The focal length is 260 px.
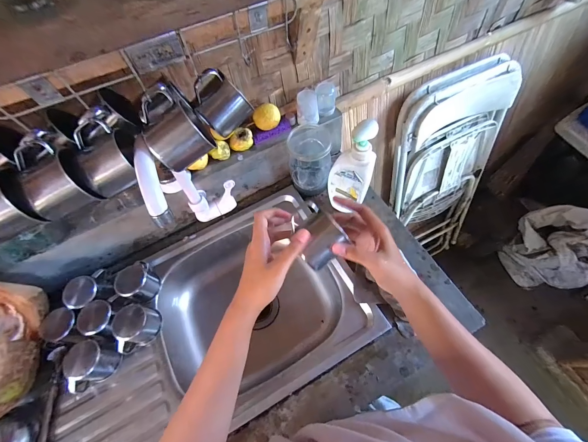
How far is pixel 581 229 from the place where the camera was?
1095 millimetres

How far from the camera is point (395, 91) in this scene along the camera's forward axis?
0.765 meters

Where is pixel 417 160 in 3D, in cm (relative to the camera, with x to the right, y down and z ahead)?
(41.1, -20.1, 86.4)

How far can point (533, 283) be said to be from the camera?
1356 millimetres

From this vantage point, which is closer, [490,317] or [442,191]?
[442,191]

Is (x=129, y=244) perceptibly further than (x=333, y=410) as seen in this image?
Yes

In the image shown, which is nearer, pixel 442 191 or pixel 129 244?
pixel 129 244

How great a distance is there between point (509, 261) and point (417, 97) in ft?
3.855

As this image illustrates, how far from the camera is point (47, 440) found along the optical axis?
46.5 cm

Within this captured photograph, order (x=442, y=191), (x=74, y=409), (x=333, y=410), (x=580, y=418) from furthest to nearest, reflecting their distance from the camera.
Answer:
(x=580, y=418) → (x=442, y=191) → (x=74, y=409) → (x=333, y=410)

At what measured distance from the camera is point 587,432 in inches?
43.66

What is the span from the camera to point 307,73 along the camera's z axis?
1.980ft

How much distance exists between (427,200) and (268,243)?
2.932 feet

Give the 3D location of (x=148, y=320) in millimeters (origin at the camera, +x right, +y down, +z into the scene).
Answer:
(-300, 205, 532)

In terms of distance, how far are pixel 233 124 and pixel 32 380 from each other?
1.952 ft

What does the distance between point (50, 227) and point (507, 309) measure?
5.847 feet

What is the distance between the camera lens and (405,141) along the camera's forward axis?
79.6 centimetres

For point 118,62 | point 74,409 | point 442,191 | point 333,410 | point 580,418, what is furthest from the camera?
point 580,418

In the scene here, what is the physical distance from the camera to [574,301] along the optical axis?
1365mm

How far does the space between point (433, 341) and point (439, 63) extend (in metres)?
0.810

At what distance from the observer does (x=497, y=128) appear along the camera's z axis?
0.942m

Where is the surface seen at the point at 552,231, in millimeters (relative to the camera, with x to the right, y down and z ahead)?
(1176, 48, 1177)

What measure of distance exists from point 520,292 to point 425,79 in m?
1.202
